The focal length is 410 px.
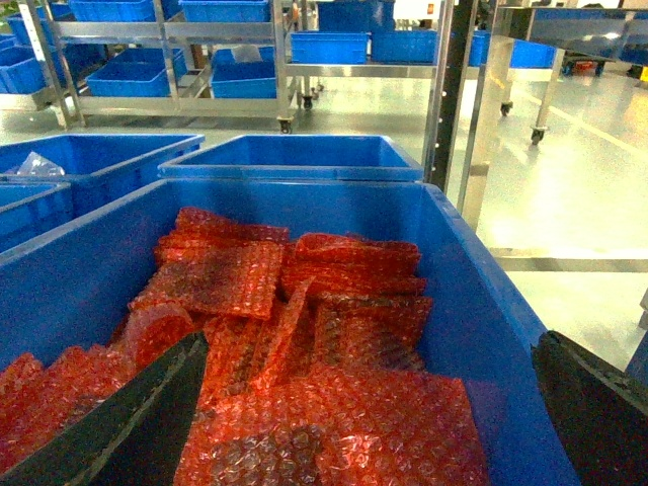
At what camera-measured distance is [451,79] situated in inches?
27.78

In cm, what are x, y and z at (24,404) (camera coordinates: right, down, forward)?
(-18.1, 9.0, 24.0)

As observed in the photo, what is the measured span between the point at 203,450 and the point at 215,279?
20.1 cm

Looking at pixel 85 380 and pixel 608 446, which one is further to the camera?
pixel 85 380

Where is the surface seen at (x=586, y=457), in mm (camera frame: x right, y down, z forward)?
(52, 42, 83)

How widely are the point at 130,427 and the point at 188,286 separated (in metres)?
0.350

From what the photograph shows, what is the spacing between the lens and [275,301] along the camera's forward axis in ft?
1.281

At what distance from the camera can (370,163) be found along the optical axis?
3.094 ft

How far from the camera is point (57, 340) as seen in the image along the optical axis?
31.9 centimetres

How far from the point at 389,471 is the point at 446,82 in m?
0.671

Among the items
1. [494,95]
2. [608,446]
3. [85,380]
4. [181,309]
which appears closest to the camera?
[608,446]

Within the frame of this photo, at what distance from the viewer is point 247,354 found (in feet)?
1.068

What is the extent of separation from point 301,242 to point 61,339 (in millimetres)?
228

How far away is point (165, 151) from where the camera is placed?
757mm

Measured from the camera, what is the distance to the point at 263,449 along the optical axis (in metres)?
0.226

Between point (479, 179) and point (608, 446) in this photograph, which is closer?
point (608, 446)

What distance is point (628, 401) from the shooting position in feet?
0.244

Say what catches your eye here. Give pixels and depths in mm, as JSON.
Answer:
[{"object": "red wrap", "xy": [335, 406], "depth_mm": 245}]
